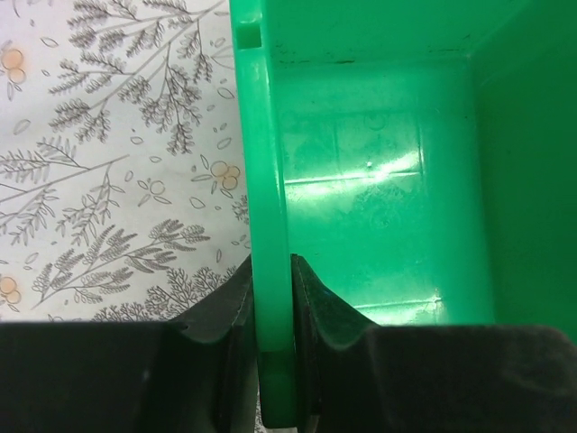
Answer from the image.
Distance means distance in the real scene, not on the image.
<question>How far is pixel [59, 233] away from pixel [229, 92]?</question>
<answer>5.0 inches</answer>
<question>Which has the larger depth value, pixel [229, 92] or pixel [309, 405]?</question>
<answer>Pixel [229, 92]</answer>
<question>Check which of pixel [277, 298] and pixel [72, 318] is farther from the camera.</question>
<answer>Pixel [72, 318]</answer>
